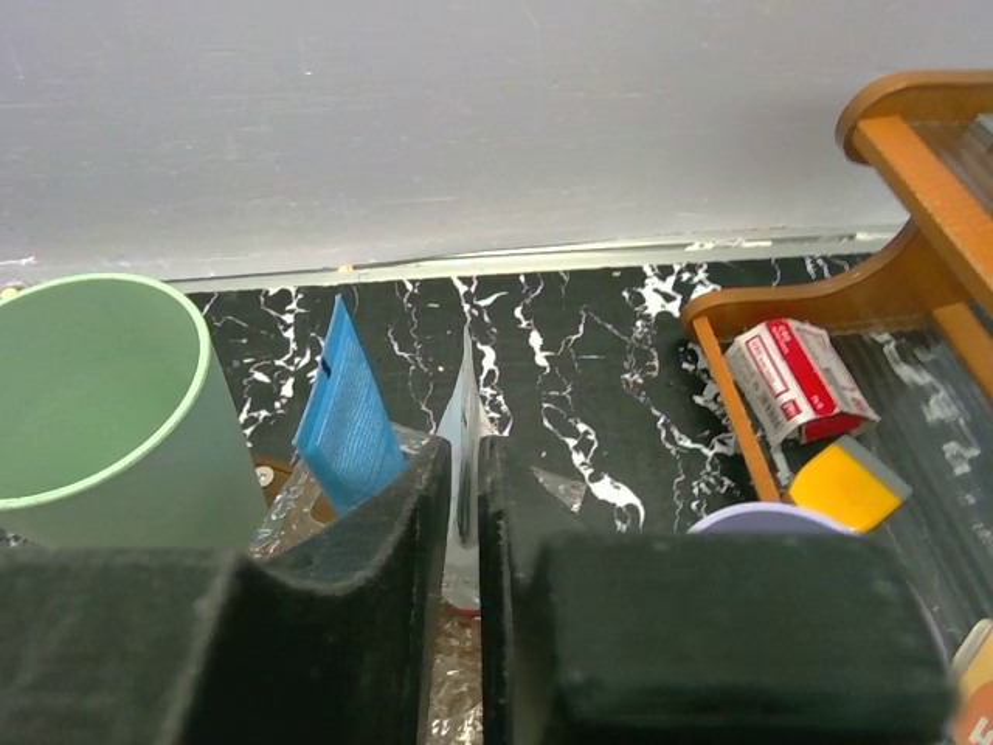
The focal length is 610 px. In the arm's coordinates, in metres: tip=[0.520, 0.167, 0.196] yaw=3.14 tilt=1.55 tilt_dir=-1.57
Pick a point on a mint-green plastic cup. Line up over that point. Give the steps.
Mint-green plastic cup: at (95, 488)
Going straight down, the gripper lands at: (464, 450)
Gap right in the image ≈ -0.099 m
Gap up in the image ≈ -0.001 m
Image right, in the arm's axes = (cos(yaw), sin(yaw)) = (cos(3.14), sin(3.14)) = (-1.000, 0.002)
Image up, in the arm's axes = (-sin(yaw), cos(yaw)) = (-0.002, -1.000)
Move = gap right * image right + gap up * image up = -0.099 * (-1.000, 0.002) + (-0.001) * (-0.002, -1.000) = (0.099, 0.001) m
Target = tip + move = (0.520, 0.167) + (0.099, 0.001) = (0.619, 0.168) m
Length of the move = sqrt(0.099^2 + 0.001^2) = 0.099 m
Lined up to begin with (within 0.02 m)? 0.099 >= 0.02, so no
